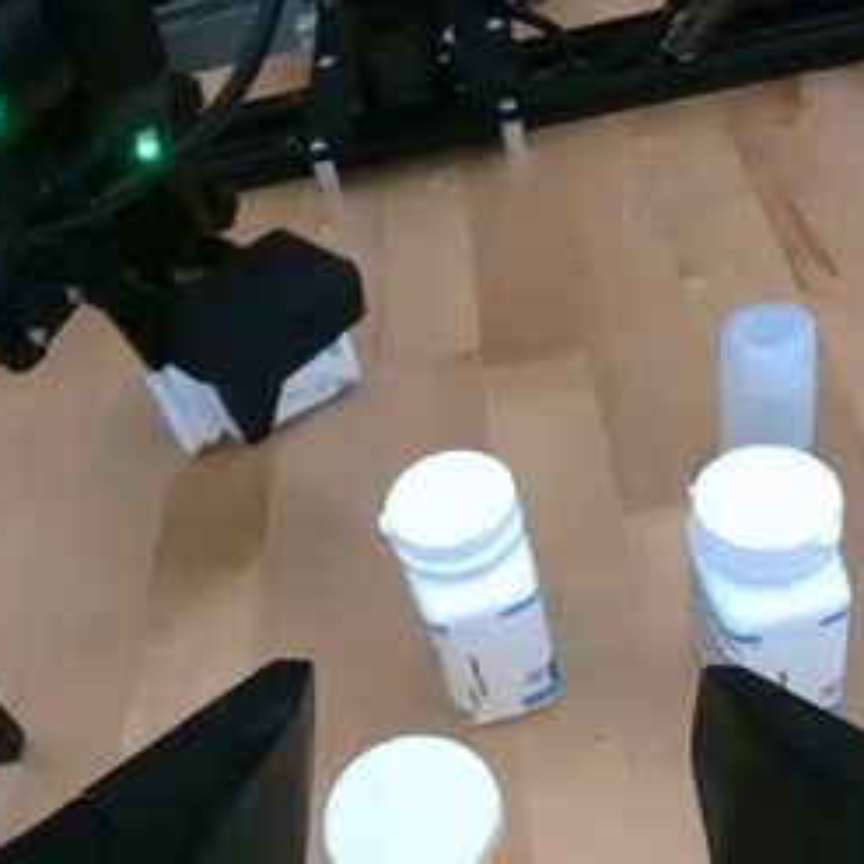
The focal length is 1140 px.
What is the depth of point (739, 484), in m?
0.31
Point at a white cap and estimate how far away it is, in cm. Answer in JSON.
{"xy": [411, 816], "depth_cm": 28.6}
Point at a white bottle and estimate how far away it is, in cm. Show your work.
Location: (449, 519)
Edges: (416, 604), (532, 566)
Size in the image = sqrt((532 - 416)^2 + (604 - 566)^2) = 122 px
Physical size: about 3.6 cm
Distance = focal length * physical size / size in the image = 1140 * 3.6 / 122 = 33.6 cm
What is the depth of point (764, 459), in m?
0.32
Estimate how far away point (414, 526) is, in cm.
33.1
